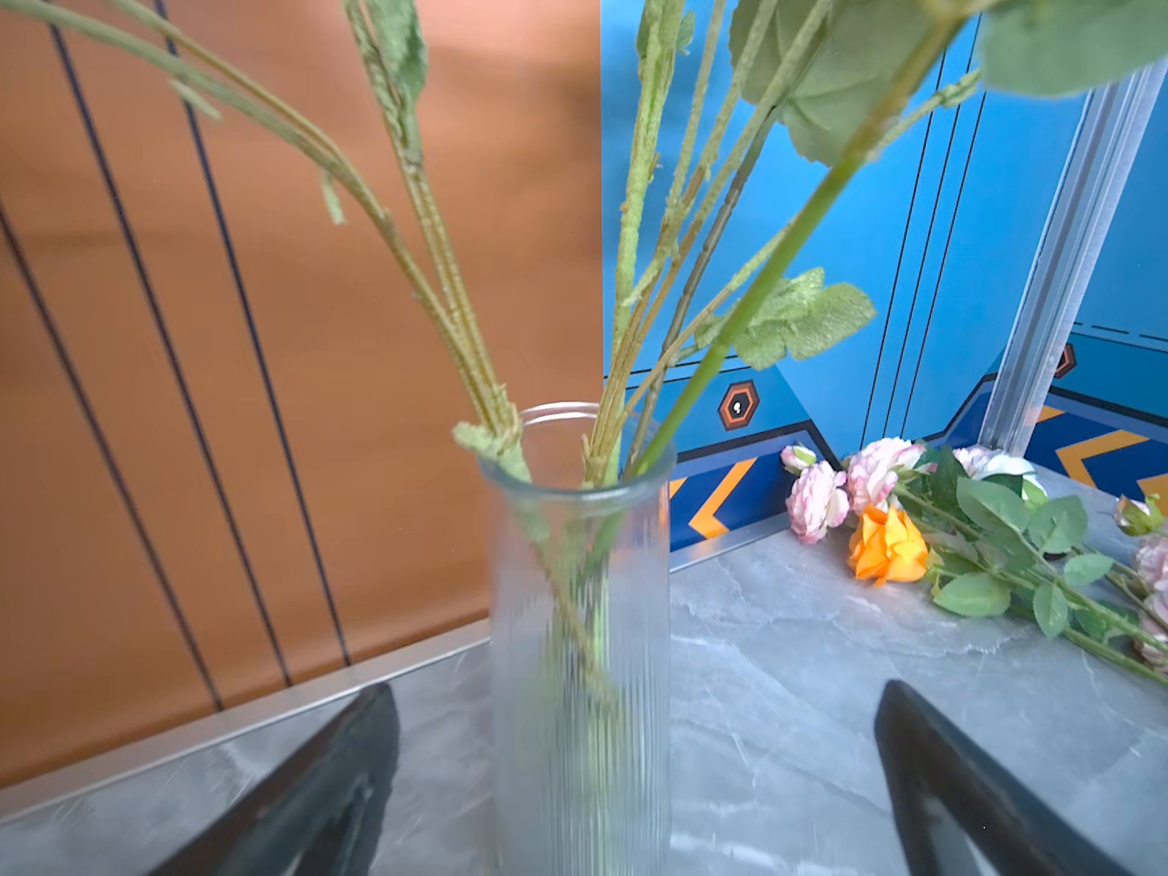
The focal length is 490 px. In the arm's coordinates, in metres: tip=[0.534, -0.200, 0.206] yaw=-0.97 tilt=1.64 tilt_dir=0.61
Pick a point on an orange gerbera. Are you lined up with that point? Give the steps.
Orange gerbera: at (887, 542)
Spot straight below the gripper: below the image
Gap right in the image ≈ 0.203 m
Gap up in the image ≈ 0.256 m
Image right, in the arm's axes = (cos(yaw), sin(yaw)) = (cos(-0.97), sin(-0.97)) = (0.565, -0.825)
Image up, in the arm's axes = (-sin(yaw), cos(yaw)) = (0.825, 0.565)
Move = gap right × image right + gap up × image up = 0.203 × (0.565, -0.825) + 0.256 × (0.825, 0.565) = (0.326, -0.023) m
Target = tip + move = (0.534, -0.200) + (0.326, -0.023) = (0.860, -0.223) m
Distance to move = √(0.326² + (-0.023)²) = 0.327 m
Lined up (within 0.02 m)? 0.327 ≥ 0.02, so no
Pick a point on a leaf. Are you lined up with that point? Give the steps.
Leaf: at (974, 594)
Spot straight below the gripper: below the image
Gap right in the image ≈ 0.266 m
Gap up in the image ≈ 0.231 m
Image right, in the arm's axes = (cos(yaw), sin(yaw)) = (cos(-0.97), sin(-0.97)) = (0.565, -0.825)
Image up, in the arm's axes = (-sin(yaw), cos(yaw)) = (0.825, 0.565)
Move = gap right × image right + gap up × image up = 0.266 × (0.565, -0.825) + 0.231 × (0.825, 0.565) = (0.341, -0.089) m
Target = tip + move = (0.534, -0.200) + (0.341, -0.089) = (0.875, -0.289) m
Distance to move = √(0.341² + (-0.089)²) = 0.352 m
Lined up (within 0.02 m)? 0.352 ≥ 0.02, so no
